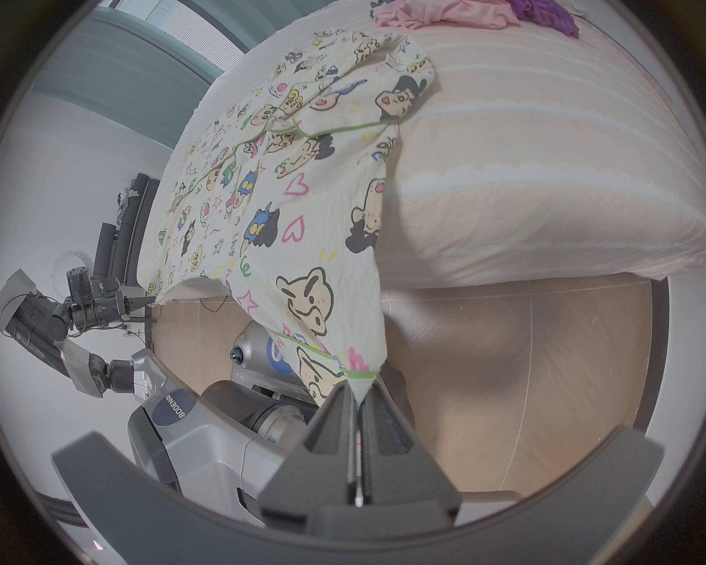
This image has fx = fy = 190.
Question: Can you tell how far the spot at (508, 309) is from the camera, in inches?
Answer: ~16.4 in.

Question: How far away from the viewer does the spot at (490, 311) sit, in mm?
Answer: ~436 mm.

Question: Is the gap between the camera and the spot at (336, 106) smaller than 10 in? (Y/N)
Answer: Y.

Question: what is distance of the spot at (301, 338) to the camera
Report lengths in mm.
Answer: ~121 mm.

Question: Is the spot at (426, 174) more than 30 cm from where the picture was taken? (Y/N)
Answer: N.

